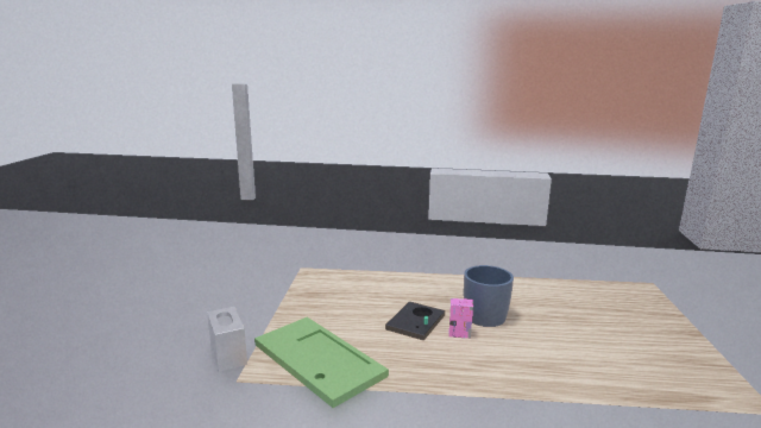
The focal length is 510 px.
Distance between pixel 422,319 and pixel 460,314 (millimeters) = 66
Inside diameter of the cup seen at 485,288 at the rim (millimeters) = 63
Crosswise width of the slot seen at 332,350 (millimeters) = 39
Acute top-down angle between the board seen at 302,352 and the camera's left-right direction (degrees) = 47
